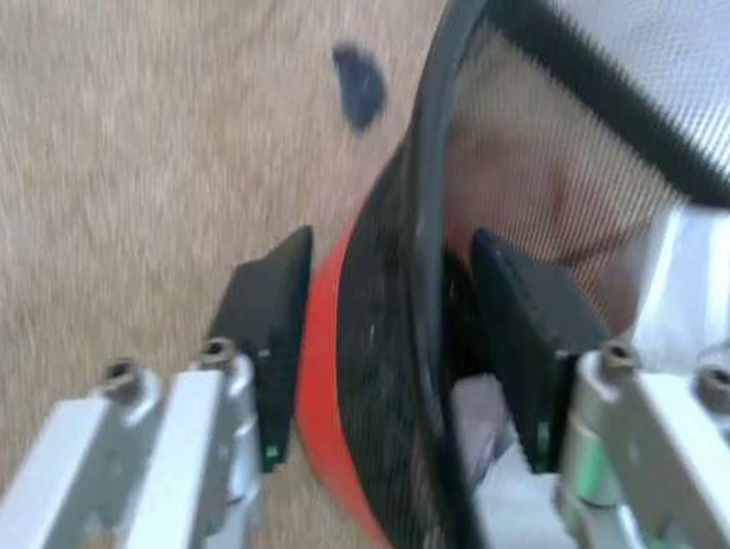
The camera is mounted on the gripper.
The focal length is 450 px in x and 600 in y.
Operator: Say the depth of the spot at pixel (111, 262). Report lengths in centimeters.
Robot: 30.9 cm, roughly.
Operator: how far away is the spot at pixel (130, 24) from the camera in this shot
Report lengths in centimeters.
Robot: 33.9 cm or so.
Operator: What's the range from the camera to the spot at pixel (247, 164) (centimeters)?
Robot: Somewhere near 35.6 cm.
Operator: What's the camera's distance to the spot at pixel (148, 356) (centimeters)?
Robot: The camera is 30.7 cm from the spot at pixel (148, 356).
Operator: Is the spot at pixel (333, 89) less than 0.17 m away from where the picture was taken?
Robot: No.
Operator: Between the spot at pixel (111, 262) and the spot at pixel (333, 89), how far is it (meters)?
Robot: The distance is about 0.205 m.
